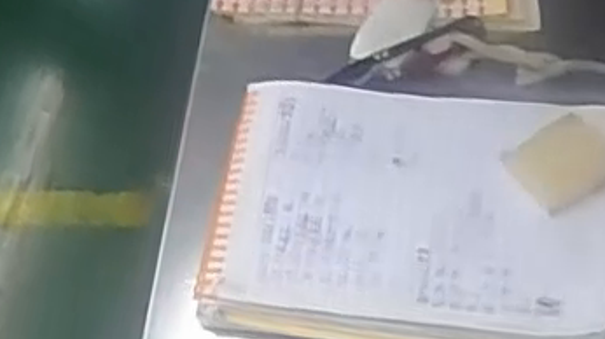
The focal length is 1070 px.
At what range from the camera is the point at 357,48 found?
2.046 ft

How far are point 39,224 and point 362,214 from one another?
7.05 inches

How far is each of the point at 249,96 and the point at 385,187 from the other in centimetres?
9.4

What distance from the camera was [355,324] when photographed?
504 millimetres

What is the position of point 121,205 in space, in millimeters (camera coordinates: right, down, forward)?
(-102, 20, 602)

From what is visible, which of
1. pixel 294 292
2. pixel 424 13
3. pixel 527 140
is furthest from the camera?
pixel 424 13

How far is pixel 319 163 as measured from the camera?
0.57m

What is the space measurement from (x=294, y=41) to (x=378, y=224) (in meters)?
0.15

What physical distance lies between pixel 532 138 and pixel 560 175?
2.8 centimetres

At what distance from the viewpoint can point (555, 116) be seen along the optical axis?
0.58 meters

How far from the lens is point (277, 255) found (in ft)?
1.75

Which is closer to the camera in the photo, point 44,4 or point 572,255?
point 572,255

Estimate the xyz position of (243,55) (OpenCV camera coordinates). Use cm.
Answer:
(-3.5, -6.8, 63.2)

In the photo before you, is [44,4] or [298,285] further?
[44,4]

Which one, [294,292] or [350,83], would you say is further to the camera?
[350,83]

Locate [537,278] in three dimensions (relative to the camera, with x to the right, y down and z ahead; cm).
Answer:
(11.3, 5.2, 51.5)

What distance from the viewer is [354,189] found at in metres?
0.56

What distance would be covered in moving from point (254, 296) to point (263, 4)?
20.9 cm

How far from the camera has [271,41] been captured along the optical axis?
640mm

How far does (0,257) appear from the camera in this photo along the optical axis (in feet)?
1.89

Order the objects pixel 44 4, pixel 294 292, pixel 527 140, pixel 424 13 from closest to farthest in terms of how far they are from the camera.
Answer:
pixel 294 292
pixel 527 140
pixel 424 13
pixel 44 4

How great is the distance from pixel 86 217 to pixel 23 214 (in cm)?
3.5

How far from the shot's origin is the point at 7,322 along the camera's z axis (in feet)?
1.81
